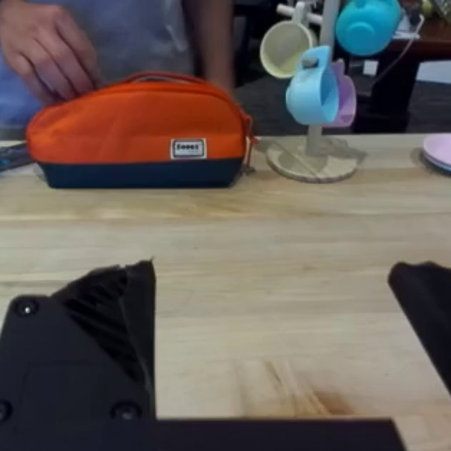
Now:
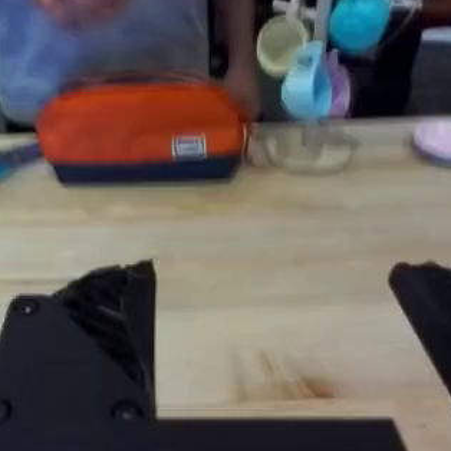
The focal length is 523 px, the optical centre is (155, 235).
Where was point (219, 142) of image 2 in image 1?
[220, 145]
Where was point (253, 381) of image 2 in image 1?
[259, 393]
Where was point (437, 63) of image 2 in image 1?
[432, 102]
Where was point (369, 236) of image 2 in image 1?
[381, 245]
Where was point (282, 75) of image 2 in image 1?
[287, 79]
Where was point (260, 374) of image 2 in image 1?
[267, 386]
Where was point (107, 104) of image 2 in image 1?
[102, 101]
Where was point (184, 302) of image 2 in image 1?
[181, 308]
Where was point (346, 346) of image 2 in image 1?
[361, 358]
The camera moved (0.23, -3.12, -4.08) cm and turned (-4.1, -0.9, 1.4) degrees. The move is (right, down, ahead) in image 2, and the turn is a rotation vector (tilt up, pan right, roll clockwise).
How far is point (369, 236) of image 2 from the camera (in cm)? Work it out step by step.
Match in image 1: (381, 245)
Lens distortion: small
Corrected for the turn = (381, 245) rotated by (4.1, 0.9, -1.4) degrees = (391, 202)
Parallax in y = 202 - 236 = -34 px
Pixels from centre = 202 - 235 = -33 px
Depth = (focal length · move down - pixels from centre · move ahead) / parallax = (523 · (-3.12) - (-33) · (-4.08)) / (-34) = (-1631.76 - 134.64) / (-34) = -1766.4 / (-34) = 52.0 cm
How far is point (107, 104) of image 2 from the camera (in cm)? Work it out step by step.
Match in image 1: (102, 101)
Lens distortion: small
Corrected for the turn = (102, 101) rotated by (4.1, 0.9, -1.4) degrees = (105, 62)
Parallax in y = 62 - 104 = -42 px
Pixels from centre = 62 - 235 = -173 px
Depth = (focal length · move down - pixels from centre · move ahead) / parallax = (523 · (-3.12) - (-173) · (-4.08)) / (-42) = (-1631.76 - 705.84) / (-42) = -2337.6 / (-42) = 55.7 cm
